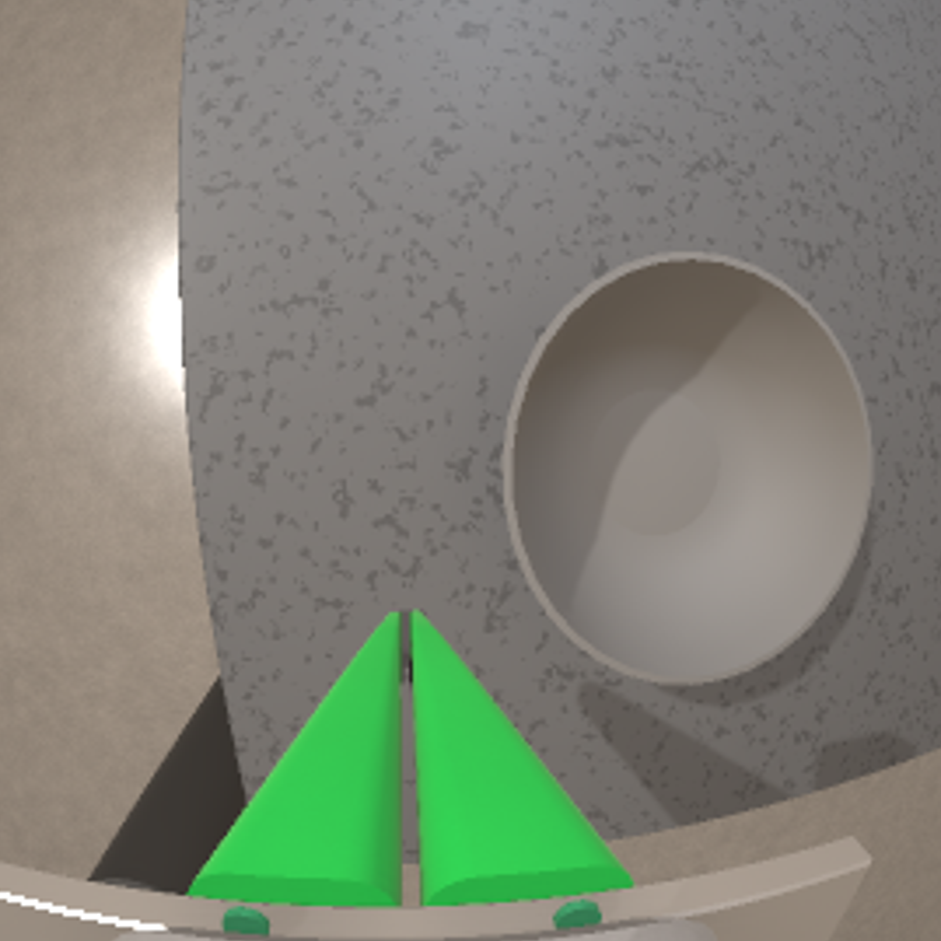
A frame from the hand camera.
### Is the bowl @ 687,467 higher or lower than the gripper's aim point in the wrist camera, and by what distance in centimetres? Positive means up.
3.4

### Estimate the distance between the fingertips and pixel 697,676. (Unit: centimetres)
11.9

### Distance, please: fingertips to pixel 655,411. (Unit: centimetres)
15.0

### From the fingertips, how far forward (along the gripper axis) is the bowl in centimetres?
8.8

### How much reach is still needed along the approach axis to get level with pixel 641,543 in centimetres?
8.5

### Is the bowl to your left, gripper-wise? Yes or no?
no

